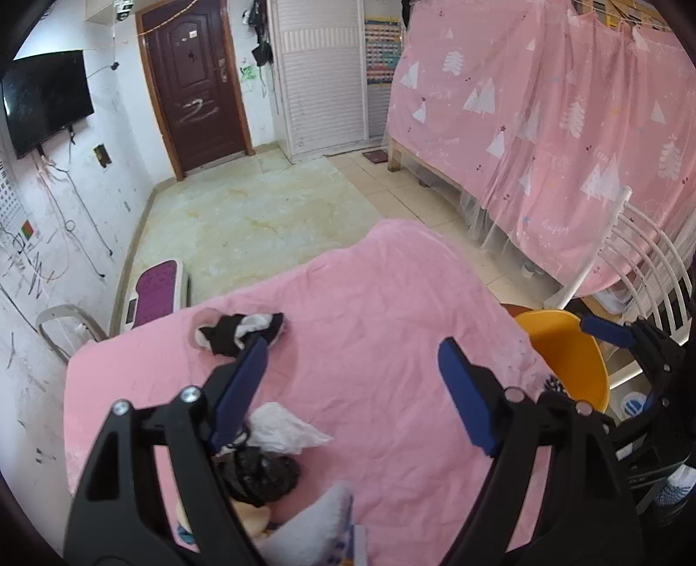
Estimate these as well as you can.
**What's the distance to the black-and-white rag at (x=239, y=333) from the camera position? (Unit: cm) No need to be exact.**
22

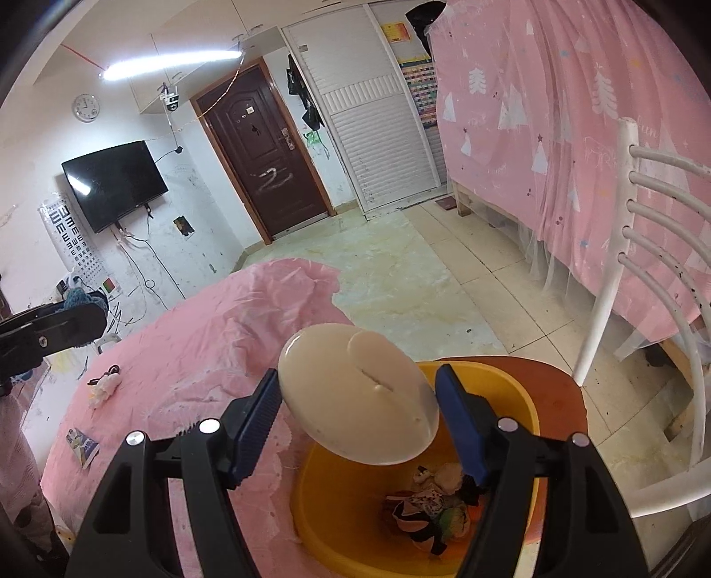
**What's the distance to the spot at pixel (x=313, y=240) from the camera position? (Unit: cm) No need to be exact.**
257

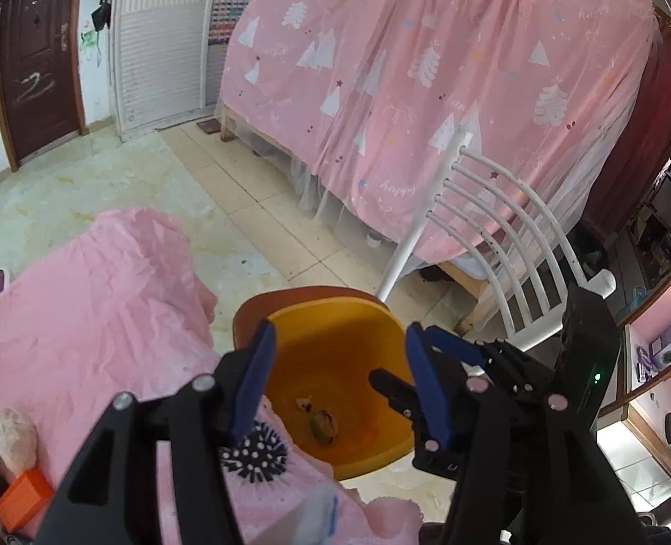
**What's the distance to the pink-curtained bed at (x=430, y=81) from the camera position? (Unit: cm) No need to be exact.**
88

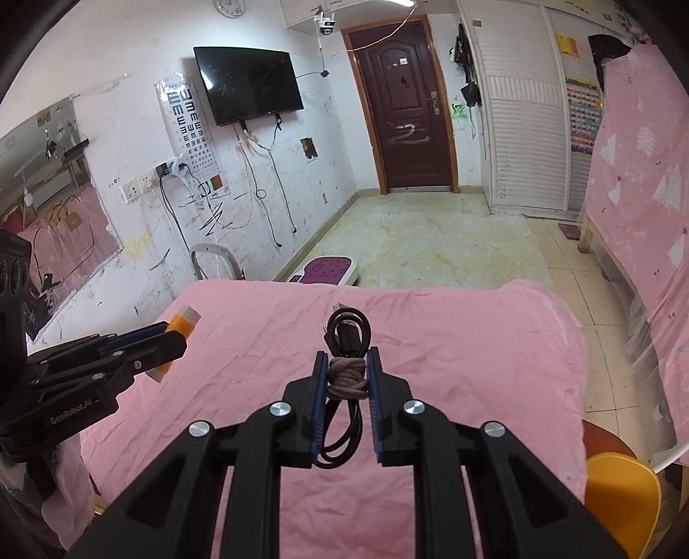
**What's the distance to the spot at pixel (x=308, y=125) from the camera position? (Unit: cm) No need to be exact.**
196

